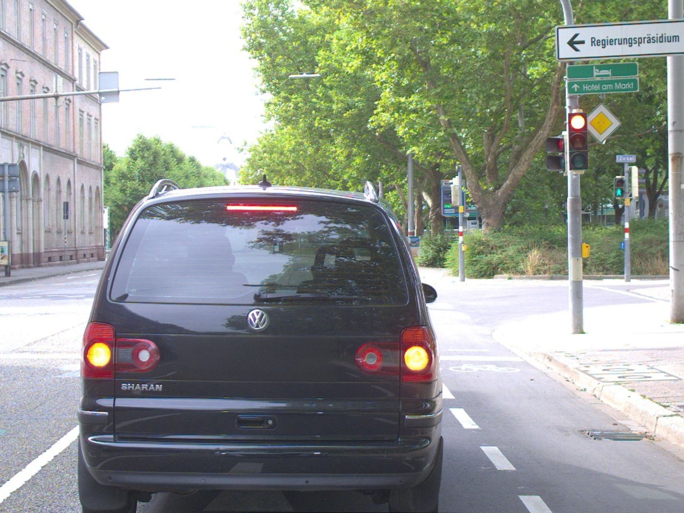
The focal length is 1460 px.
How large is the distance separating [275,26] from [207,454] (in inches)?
2324

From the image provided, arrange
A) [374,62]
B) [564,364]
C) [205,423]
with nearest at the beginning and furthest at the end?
[205,423] < [564,364] < [374,62]

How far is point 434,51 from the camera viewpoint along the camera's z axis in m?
45.5

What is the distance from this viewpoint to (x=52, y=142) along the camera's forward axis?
69408mm

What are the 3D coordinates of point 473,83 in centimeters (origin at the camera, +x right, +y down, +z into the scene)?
(387, -509, 4334)

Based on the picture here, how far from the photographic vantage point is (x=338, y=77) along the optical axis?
214ft

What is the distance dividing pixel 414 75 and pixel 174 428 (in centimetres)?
3887

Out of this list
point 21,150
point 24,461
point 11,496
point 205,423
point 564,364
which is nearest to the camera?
point 205,423

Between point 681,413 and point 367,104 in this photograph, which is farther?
point 367,104

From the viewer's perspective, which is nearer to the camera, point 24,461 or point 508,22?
point 24,461

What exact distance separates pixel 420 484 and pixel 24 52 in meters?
59.8

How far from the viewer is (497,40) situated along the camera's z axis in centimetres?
4070

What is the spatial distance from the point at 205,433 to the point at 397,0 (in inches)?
1499

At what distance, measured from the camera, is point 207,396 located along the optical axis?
6.49 m

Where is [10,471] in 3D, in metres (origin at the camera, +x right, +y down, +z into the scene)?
(-2.08, 1.34, 9.16)

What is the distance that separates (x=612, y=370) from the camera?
15.3 m

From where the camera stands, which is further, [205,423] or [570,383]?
[570,383]

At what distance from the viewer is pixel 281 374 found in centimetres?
646

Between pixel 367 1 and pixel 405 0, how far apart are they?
217 centimetres

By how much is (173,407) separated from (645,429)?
6.28 m

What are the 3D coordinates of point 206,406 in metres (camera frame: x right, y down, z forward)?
(-0.60, 0.65, 6.42)

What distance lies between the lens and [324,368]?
21.2ft

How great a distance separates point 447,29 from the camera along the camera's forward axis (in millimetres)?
49587
